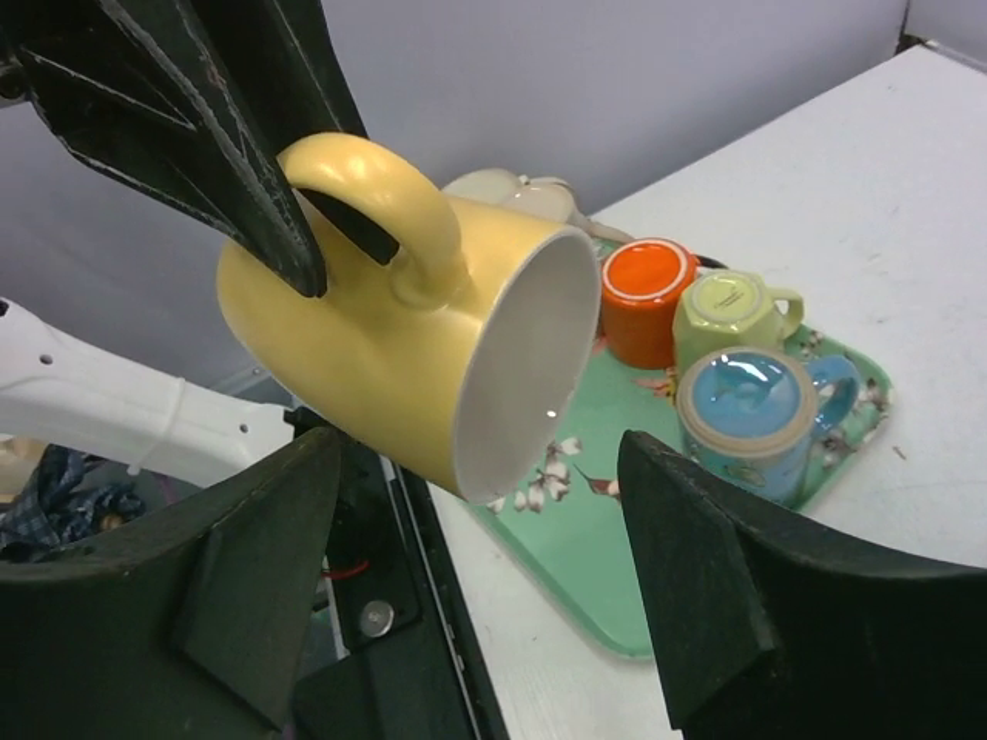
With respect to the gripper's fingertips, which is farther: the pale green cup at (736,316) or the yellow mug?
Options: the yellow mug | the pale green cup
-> the pale green cup
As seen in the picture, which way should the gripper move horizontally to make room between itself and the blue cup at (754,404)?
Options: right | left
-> left
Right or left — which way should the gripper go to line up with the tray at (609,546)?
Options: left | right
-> right
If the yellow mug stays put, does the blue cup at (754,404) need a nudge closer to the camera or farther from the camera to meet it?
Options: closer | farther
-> closer
